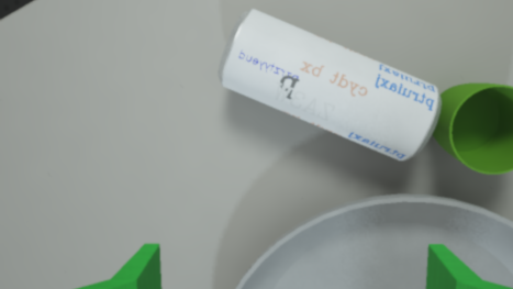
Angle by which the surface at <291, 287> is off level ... 0°
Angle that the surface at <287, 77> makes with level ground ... 8°
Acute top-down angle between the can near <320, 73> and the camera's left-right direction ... 22°
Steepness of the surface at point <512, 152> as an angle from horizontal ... 89°
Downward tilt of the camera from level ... 77°
